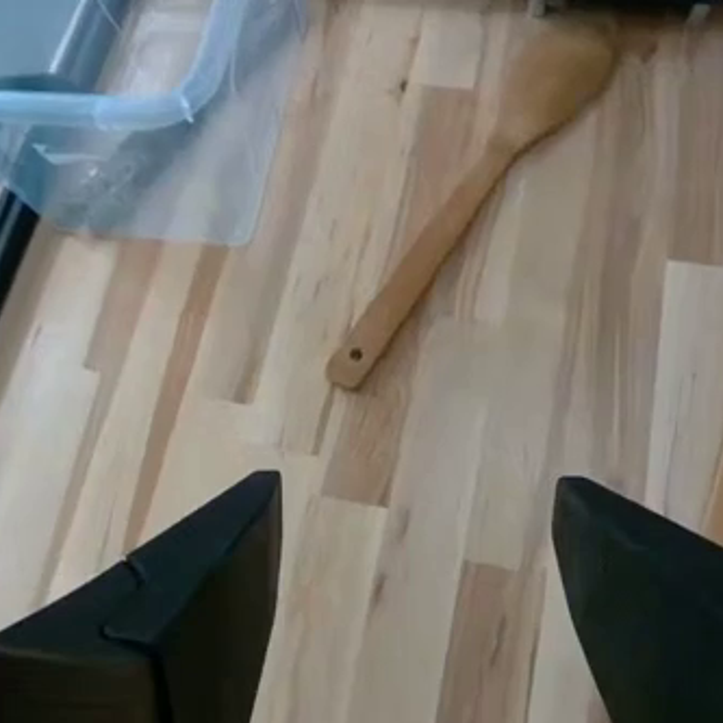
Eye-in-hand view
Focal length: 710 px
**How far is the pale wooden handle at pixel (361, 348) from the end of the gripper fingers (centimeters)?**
About 30.6 cm straight-line.

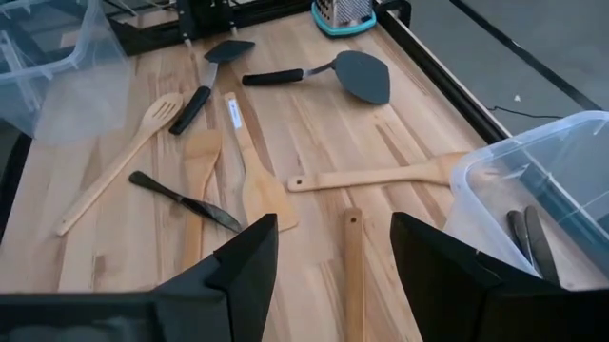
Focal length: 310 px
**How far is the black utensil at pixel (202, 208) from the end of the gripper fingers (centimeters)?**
About 36.7 cm straight-line.

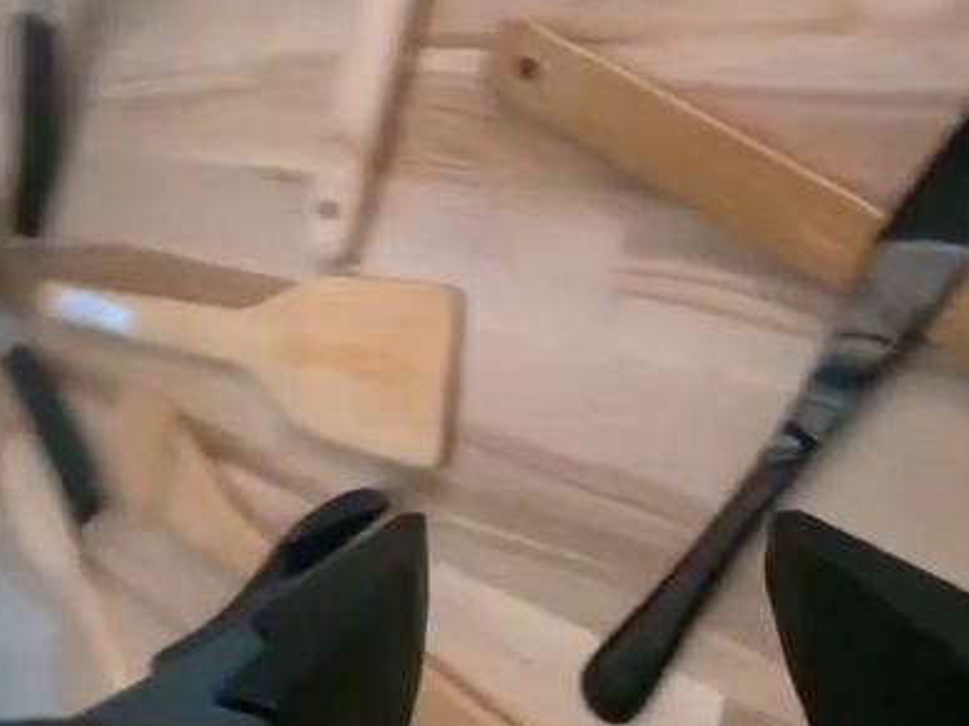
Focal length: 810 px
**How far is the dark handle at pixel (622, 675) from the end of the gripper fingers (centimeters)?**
About 15.3 cm straight-line.

